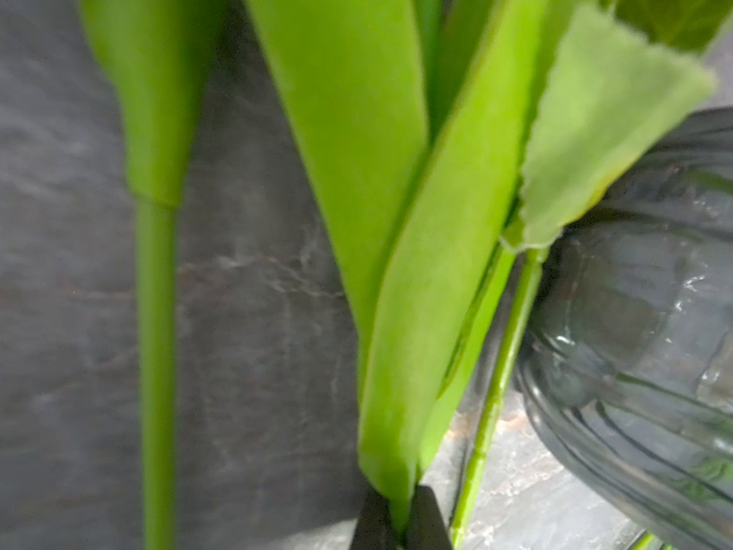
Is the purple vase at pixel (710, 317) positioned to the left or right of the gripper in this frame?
right
